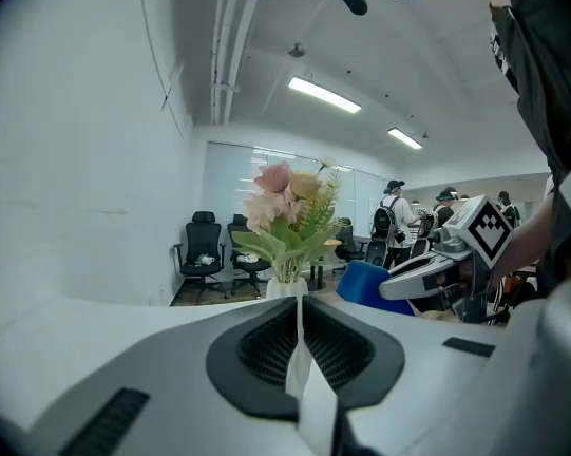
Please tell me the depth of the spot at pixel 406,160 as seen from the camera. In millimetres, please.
4080
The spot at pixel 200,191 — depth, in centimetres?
238.0
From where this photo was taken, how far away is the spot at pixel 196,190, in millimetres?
2349
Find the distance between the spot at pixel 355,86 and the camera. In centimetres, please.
218.9
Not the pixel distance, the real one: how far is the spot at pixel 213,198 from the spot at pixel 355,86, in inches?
130.0
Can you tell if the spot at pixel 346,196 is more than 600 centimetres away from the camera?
no
